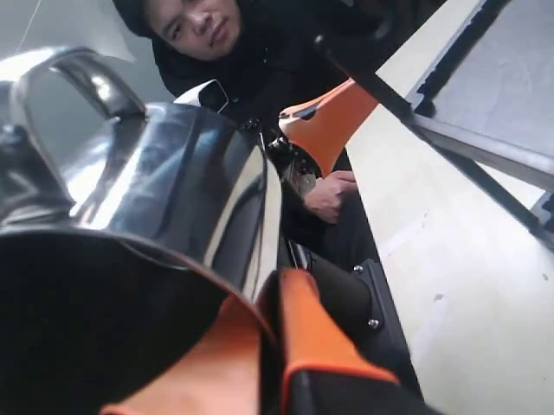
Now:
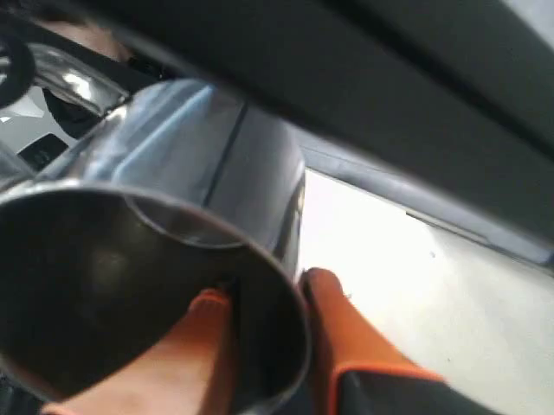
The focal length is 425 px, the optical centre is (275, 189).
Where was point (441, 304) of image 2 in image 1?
[545, 324]
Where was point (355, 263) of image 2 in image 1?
[450, 266]
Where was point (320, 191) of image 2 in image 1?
[421, 191]
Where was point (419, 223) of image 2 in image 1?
[534, 243]
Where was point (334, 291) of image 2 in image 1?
on the gripper
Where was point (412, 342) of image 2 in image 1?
[505, 352]
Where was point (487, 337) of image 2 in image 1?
out of view
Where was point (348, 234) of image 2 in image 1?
[447, 238]
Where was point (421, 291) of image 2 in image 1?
[524, 308]
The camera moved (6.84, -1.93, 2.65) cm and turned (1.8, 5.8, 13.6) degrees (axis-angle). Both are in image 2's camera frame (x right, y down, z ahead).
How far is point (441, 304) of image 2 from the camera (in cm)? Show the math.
Same point in image 1: (545, 324)
Lens distortion: small
With the camera's turn undone = (545, 324) rotated by (-1.8, -5.8, -13.6) degrees = (514, 271)
Parallax in x = 514 - 441 = 73 px
Pixels from centre = 514 - 275 = 239 px
Depth = (focal length * move right - pixels from centre * move ahead) / parallax = (425 * 6.84 - 239 * 2.65) / 73 = (2907 - 633.35) / 73 = 2273.65 / 73 = 31.1 cm
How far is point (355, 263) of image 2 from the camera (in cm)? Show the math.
Same point in image 1: (450, 266)
Lens distortion: small
With the camera's turn undone = (450, 266) rotated by (-1.8, -5.8, -13.6) degrees = (417, 240)
Parallax in x = 417 - 355 = 62 px
Pixels from centre = 417 - 275 = 142 px
Depth = (focal length * move right - pixels from centre * move ahead) / parallax = (425 * 6.84 - 142 * 2.65) / 62 = (2907 - 376.3) / 62 = 2530.7 / 62 = 40.8 cm
